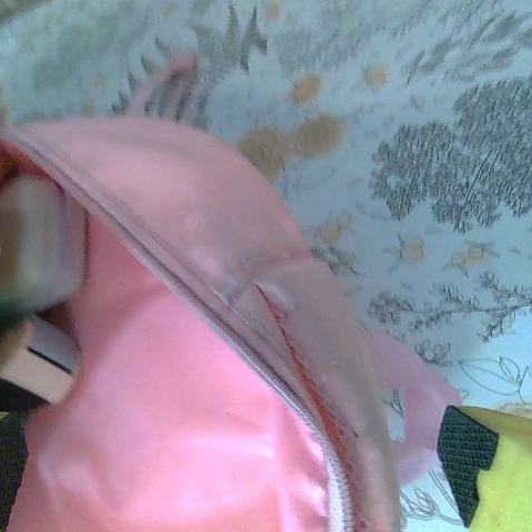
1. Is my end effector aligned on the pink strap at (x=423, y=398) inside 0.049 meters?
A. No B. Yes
A
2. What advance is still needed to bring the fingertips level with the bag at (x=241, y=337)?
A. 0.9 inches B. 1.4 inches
B
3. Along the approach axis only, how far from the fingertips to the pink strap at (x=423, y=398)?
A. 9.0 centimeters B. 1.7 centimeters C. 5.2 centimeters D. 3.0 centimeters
A
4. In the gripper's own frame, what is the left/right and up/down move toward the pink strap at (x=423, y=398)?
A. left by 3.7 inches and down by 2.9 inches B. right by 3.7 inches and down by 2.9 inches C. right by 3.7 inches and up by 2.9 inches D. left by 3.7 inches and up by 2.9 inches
B
